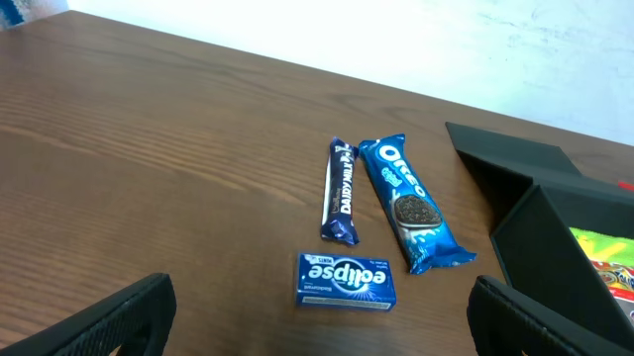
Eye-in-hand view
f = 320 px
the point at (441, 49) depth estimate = 55.9 centimetres.
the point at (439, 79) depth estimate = 58.8 centimetres.
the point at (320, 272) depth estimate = 24.7 centimetres.
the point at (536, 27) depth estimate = 52.1 centimetres.
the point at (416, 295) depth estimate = 27.4 centimetres.
